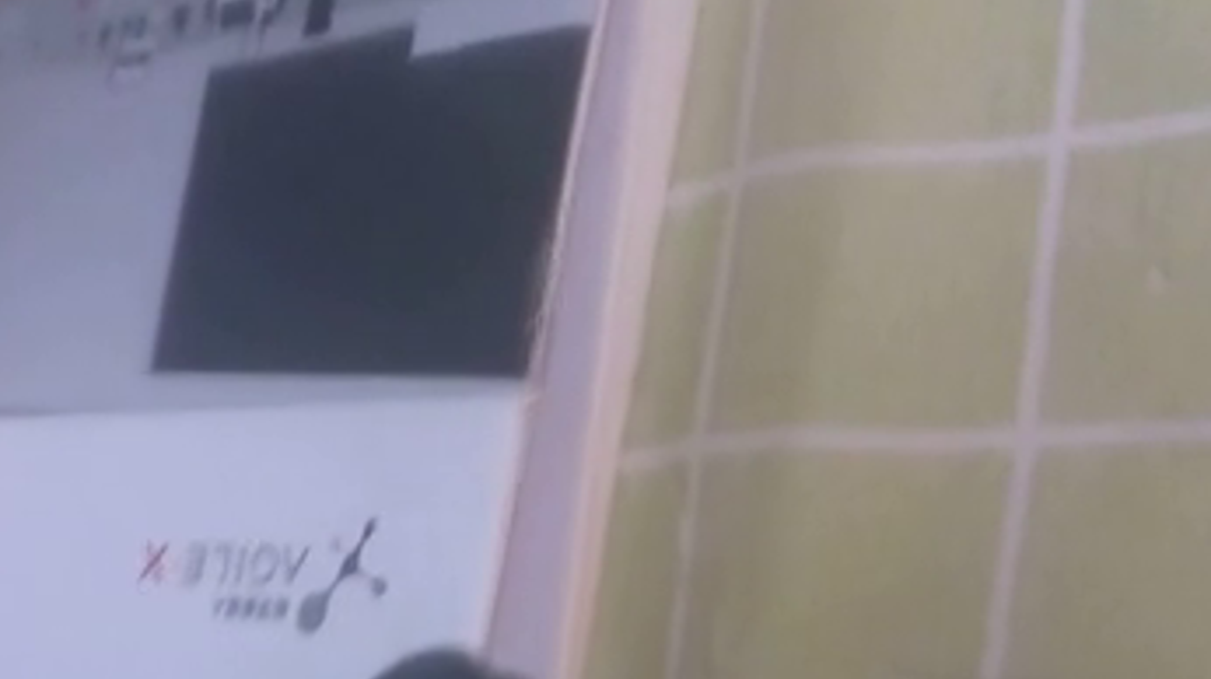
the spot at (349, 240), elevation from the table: 2.9 centimetres.
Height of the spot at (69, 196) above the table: 2.8 centimetres.
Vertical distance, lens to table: 23.7 centimetres.
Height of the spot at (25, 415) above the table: 2.8 centimetres.
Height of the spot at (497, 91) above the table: 2.9 centimetres.
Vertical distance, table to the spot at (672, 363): 0.0 centimetres.
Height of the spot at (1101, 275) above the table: 0.0 centimetres.
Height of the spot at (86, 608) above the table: 2.8 centimetres.
